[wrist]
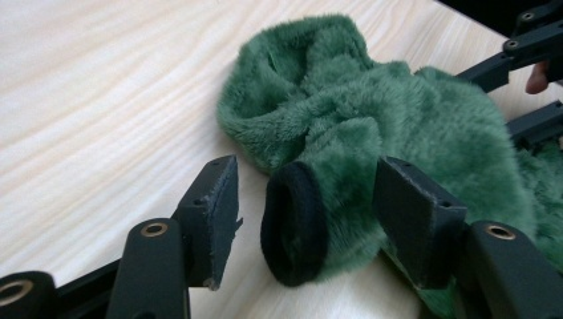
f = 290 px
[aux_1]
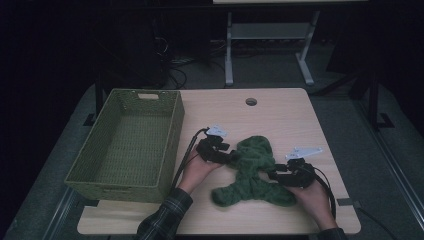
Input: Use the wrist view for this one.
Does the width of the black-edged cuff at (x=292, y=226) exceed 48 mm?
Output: No.
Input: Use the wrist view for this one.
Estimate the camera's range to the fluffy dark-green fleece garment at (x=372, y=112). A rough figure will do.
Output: The fluffy dark-green fleece garment at (x=372, y=112) sits about 143 mm away.
